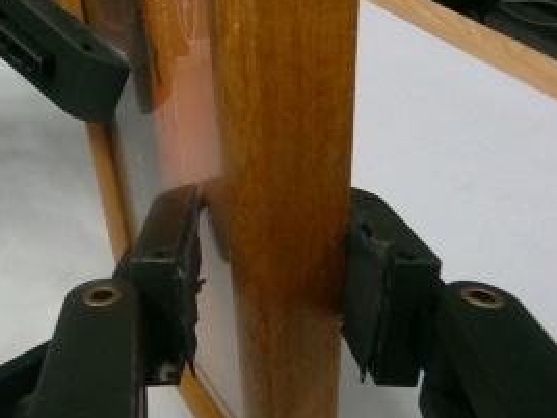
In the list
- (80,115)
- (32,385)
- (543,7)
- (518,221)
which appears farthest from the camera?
(543,7)

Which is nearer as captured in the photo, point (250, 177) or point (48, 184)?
point (250, 177)

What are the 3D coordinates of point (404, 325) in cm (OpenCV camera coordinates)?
(2.1, 2.0, 8.0)

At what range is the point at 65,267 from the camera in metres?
0.215

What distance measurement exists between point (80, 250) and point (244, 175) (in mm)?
180

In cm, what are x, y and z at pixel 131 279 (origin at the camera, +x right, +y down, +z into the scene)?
(-2.5, 1.2, 7.3)

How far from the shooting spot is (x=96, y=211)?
240 millimetres

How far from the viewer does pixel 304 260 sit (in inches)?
3.30

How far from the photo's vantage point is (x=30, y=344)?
18.7 cm

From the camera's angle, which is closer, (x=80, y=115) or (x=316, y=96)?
(x=316, y=96)

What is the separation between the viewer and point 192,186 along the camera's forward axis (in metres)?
0.097

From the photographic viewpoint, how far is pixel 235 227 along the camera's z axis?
80 mm

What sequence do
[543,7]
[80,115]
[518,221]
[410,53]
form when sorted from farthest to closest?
1. [543,7]
2. [410,53]
3. [518,221]
4. [80,115]

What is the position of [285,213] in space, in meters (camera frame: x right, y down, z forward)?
(0.001, 0.001, 0.077)

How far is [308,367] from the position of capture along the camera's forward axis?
95mm

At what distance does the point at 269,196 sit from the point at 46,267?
0.183 metres

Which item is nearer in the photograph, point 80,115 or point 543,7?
point 80,115

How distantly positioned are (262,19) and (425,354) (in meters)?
0.060

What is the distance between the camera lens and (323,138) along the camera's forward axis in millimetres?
76

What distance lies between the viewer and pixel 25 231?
225mm

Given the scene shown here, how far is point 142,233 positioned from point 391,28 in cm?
36.9

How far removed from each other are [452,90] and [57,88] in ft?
0.958

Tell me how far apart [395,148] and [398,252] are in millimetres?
226
